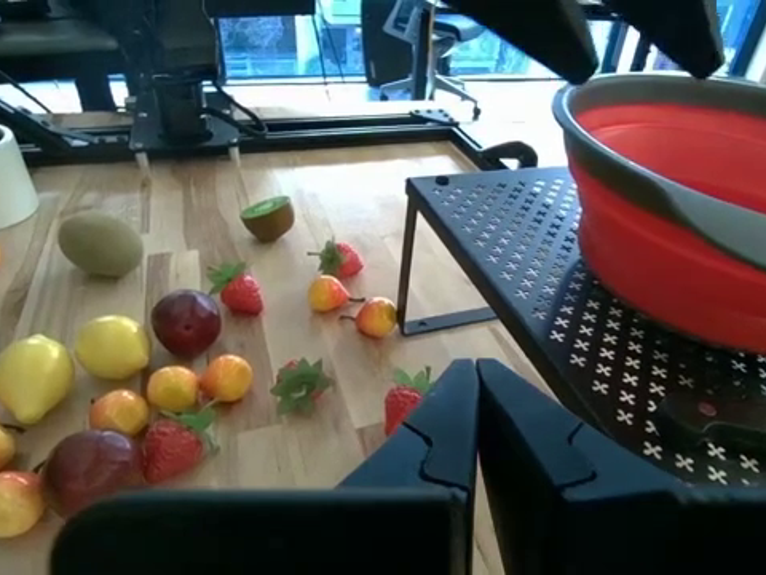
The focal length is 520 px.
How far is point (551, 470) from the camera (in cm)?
6.2
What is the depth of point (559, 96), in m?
0.257
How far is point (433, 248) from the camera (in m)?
0.536
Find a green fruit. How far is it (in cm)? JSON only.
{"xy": [98, 240], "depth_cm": 42.9}
